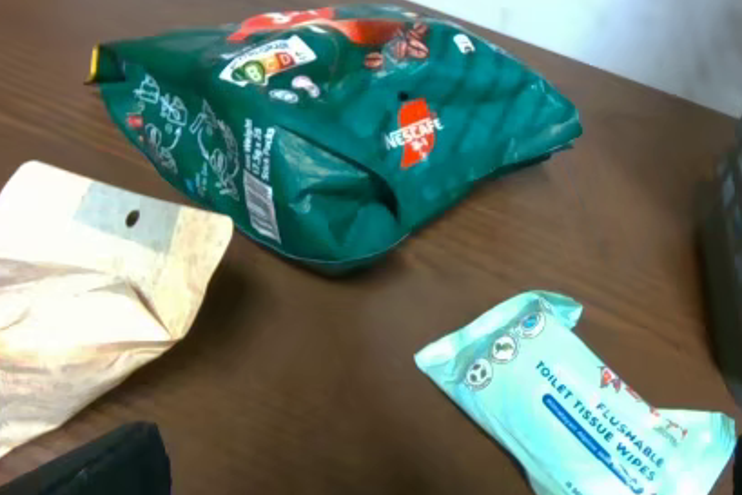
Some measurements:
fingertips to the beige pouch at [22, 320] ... 6.7 inches.
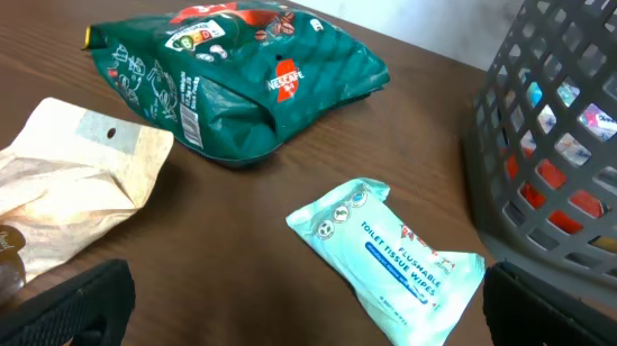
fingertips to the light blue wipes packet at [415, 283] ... 5.8 inches.
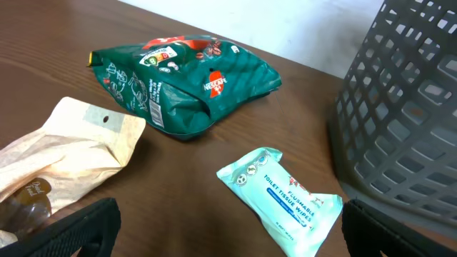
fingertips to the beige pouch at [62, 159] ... 6.7 inches.
